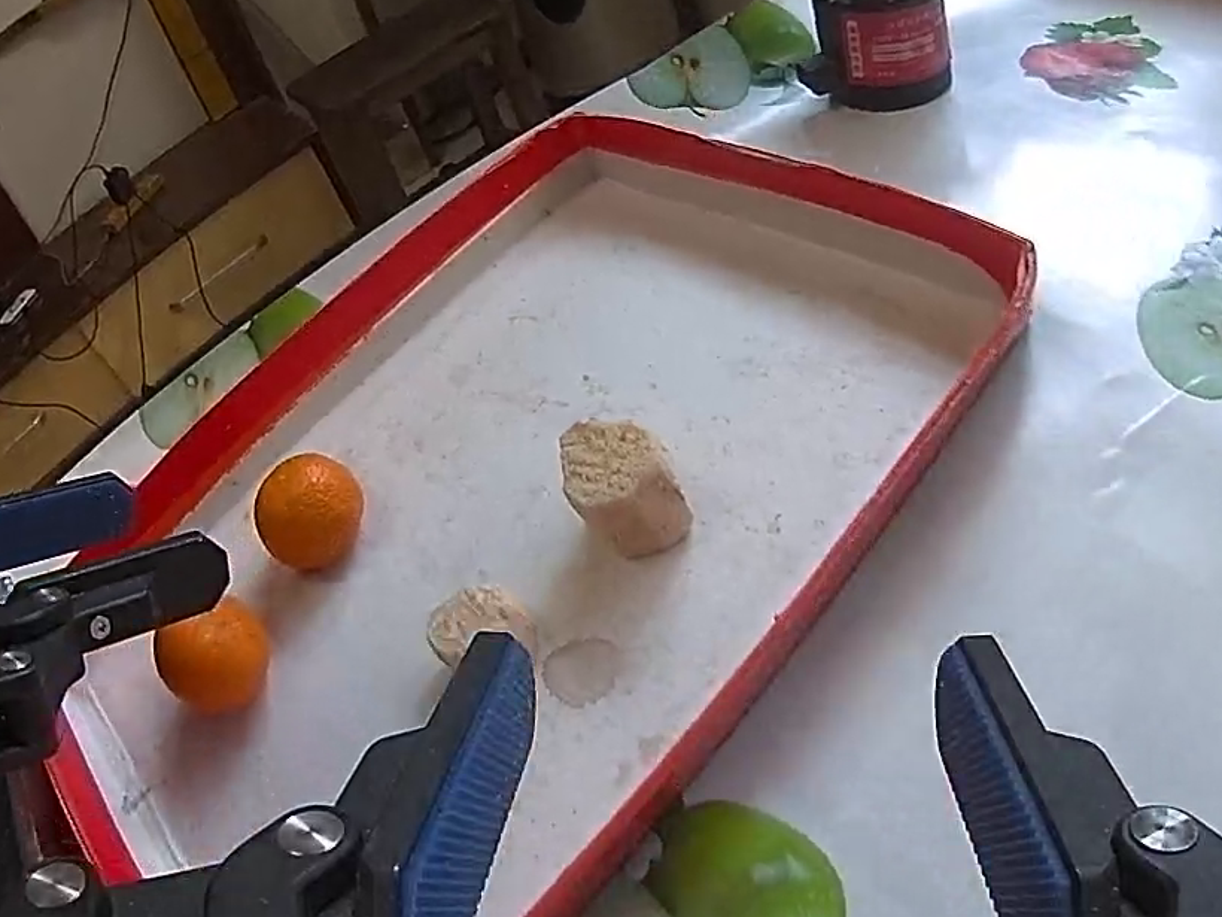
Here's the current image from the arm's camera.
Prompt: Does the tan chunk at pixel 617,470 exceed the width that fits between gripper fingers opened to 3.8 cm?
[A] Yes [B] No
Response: [B]

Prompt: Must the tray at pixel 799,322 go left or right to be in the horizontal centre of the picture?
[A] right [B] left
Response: [B]

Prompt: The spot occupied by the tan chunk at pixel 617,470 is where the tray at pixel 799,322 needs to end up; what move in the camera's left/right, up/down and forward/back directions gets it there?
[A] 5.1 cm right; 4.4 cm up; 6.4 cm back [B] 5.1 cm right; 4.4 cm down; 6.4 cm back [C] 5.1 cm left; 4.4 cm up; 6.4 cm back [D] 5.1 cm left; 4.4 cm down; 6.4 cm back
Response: [D]

